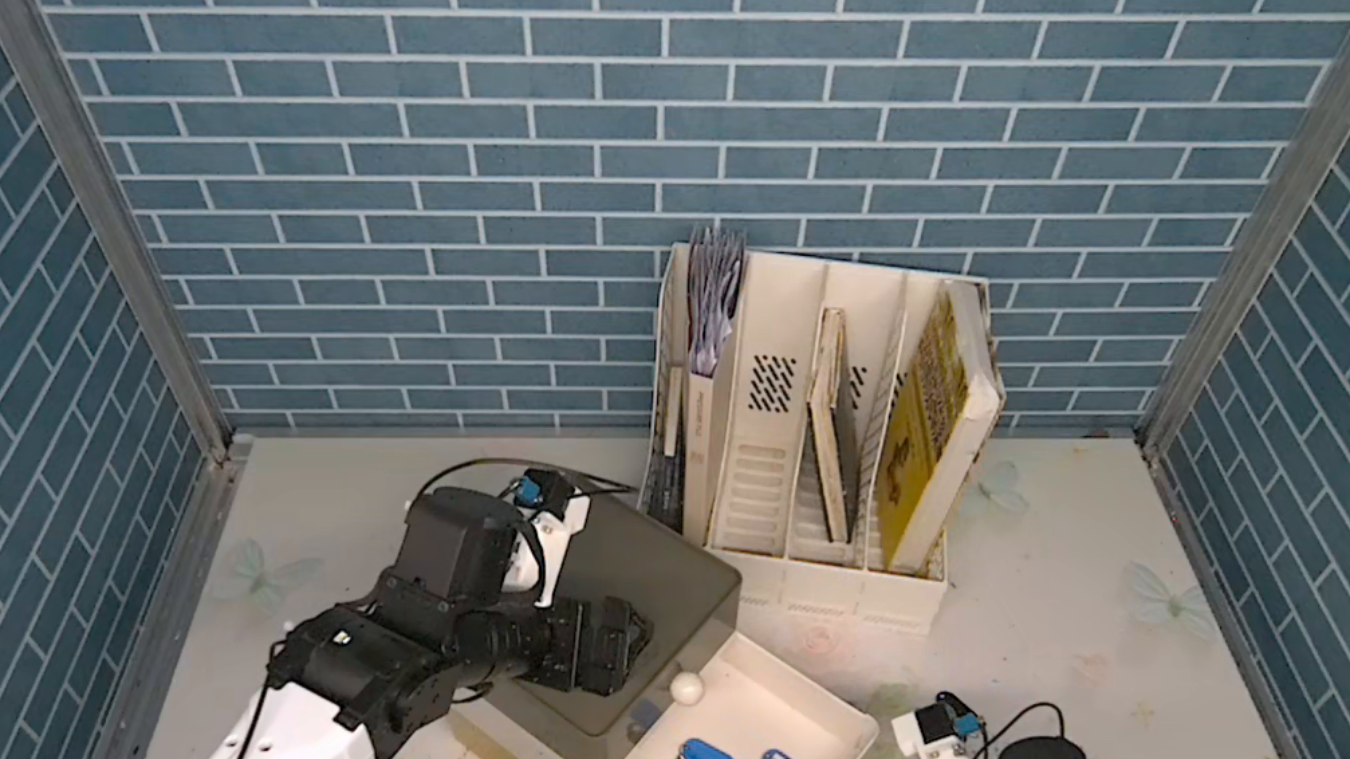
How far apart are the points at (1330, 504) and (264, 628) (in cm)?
109.4
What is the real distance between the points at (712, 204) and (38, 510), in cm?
71.6
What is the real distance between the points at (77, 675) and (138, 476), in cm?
23.8
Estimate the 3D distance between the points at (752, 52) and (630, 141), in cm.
14.3
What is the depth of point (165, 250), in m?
1.064
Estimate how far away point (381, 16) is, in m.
0.880
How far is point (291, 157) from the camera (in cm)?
99.0
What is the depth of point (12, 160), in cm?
88.2
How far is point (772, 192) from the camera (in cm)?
101.0
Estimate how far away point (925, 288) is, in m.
1.027
